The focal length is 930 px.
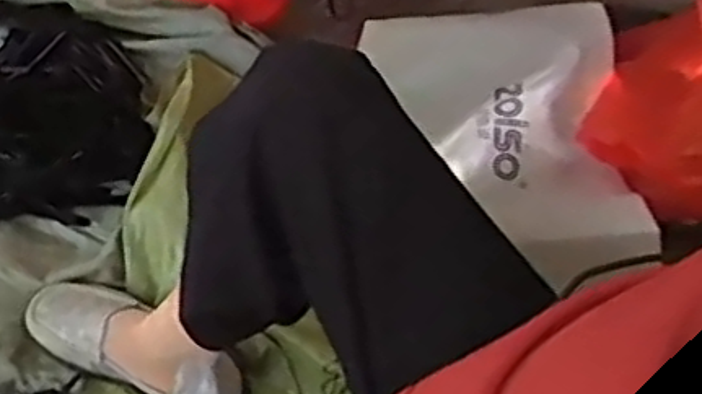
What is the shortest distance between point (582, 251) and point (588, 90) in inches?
7.13

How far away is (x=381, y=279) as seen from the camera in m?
0.57

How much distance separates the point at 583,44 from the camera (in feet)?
3.08

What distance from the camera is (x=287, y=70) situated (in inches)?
23.75

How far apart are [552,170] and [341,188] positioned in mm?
372

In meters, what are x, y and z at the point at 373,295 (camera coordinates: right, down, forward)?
(0.012, 0.058, 0.567)

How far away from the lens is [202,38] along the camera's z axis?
1.02 m

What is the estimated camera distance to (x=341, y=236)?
568mm

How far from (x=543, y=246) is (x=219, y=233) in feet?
0.99

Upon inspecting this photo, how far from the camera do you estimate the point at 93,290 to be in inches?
34.37

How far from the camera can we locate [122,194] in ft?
3.13

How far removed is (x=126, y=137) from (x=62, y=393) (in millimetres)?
281

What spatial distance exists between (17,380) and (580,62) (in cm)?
61.2

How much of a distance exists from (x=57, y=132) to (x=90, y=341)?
0.24 metres

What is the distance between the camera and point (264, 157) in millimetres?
584

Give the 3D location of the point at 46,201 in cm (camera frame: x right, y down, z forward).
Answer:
(-31.1, 0.6, 91.7)

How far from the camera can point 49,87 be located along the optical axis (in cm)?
96.3

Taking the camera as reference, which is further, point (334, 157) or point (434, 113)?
point (434, 113)

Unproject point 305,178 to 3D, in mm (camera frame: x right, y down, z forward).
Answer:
(-29, -12, 577)

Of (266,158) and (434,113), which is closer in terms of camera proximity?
(266,158)
